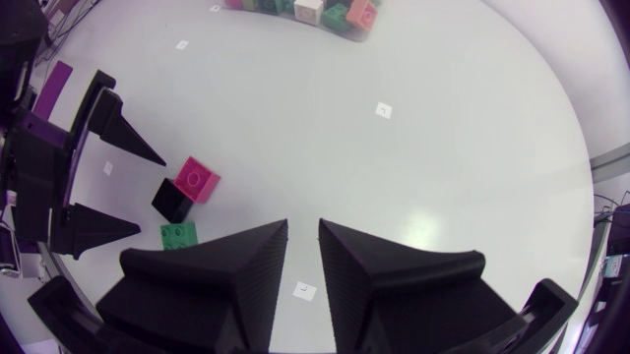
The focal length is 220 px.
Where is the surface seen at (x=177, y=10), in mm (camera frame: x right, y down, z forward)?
(-224, -272, 272)

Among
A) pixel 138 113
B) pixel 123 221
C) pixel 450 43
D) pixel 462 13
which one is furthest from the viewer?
pixel 462 13

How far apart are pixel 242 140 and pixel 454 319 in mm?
213

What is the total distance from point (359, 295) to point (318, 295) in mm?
155

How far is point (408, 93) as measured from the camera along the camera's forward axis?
0.23 m

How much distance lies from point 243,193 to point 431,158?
19.2cm

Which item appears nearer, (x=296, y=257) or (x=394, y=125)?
(x=296, y=257)

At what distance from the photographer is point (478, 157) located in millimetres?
208

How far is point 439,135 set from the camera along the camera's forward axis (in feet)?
0.70

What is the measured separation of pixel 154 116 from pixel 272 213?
0.19 m

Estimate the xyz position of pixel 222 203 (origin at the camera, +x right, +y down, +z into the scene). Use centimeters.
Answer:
(-7.9, 3.5, 20.0)

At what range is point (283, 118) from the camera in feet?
0.72

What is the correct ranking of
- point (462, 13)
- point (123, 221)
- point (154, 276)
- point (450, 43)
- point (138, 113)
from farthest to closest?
1. point (462, 13)
2. point (450, 43)
3. point (138, 113)
4. point (123, 221)
5. point (154, 276)

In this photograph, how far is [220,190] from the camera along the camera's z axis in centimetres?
20.3

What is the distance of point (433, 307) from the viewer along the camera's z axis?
0.120 ft

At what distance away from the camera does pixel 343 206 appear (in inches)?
7.84

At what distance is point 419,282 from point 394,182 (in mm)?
173

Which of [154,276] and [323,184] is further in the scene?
[323,184]

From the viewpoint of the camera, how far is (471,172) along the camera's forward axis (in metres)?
0.20

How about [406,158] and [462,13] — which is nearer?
[406,158]

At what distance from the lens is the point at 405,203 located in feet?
0.65

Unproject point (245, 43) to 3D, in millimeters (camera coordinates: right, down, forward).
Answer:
(-75, -153, 243)

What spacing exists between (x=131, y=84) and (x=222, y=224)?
0.25m
